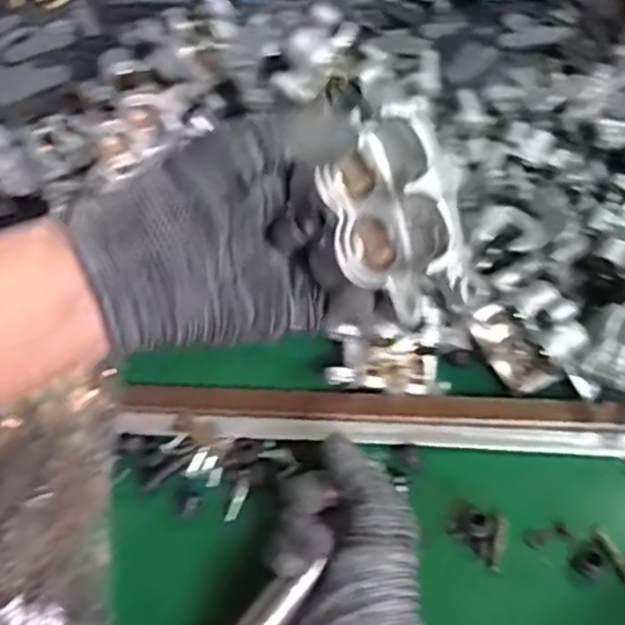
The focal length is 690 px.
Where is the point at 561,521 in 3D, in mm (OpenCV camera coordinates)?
(157, 133, 441)

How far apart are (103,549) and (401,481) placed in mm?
194

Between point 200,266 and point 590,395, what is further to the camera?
point 590,395

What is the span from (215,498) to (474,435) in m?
0.18

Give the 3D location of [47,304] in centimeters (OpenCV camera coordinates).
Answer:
(-10.0, -0.3, 25.7)

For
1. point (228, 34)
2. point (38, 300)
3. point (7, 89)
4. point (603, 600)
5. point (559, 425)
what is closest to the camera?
point (38, 300)

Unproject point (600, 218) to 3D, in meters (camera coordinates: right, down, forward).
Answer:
(0.222, -0.072, 0.535)

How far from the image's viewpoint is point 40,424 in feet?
1.42

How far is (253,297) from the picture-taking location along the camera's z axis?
301 mm

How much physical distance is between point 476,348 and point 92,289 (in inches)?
13.28

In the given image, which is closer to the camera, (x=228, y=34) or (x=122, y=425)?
(x=122, y=425)

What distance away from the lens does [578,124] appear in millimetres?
592

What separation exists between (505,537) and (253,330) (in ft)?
0.77

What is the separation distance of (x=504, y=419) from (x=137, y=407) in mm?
257

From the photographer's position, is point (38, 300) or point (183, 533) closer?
point (38, 300)

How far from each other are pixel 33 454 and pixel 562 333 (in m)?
0.36

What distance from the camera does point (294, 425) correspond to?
19.02 inches

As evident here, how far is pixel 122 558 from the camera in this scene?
0.44 metres

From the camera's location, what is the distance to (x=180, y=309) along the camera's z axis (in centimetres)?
27.6

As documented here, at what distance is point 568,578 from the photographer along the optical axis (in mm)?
420

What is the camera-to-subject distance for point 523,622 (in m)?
0.42

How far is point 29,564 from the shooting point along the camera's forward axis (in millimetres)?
381

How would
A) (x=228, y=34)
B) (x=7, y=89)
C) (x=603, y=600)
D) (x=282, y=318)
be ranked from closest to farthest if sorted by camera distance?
(x=282, y=318)
(x=603, y=600)
(x=228, y=34)
(x=7, y=89)
